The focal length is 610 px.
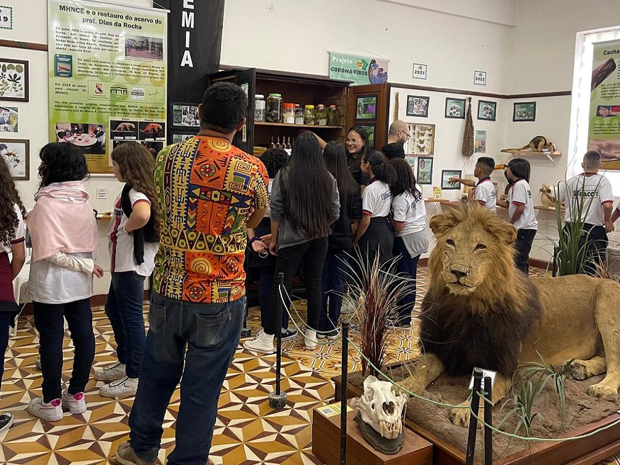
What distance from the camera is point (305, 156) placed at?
430 cm

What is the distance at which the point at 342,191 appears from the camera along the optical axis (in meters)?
4.92

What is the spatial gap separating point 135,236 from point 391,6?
17.1 feet

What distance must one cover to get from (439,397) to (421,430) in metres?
0.21

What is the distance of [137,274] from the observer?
11.9 feet

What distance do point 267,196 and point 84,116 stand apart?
3661 mm

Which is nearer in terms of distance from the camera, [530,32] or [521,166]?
[521,166]

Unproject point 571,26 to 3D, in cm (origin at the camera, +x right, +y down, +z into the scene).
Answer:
(342, -270, 790)

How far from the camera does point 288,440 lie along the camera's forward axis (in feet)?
10.9

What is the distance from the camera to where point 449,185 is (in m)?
8.35

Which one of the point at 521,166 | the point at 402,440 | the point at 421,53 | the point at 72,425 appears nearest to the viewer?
the point at 402,440

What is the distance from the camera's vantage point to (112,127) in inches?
225

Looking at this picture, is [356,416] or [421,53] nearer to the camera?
[356,416]

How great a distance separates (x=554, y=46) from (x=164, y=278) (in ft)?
23.9

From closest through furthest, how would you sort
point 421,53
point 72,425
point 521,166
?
point 72,425 → point 521,166 → point 421,53

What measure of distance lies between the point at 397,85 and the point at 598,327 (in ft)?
16.0

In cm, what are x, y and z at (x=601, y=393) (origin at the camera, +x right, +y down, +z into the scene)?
(149, 82, 311)

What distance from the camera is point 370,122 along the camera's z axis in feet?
20.6

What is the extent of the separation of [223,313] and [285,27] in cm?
484

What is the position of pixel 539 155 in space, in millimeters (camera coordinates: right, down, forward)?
(3159, -1059, 8325)

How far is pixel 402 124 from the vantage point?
6.24 m

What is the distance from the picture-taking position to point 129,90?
575 centimetres

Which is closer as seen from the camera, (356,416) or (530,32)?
(356,416)
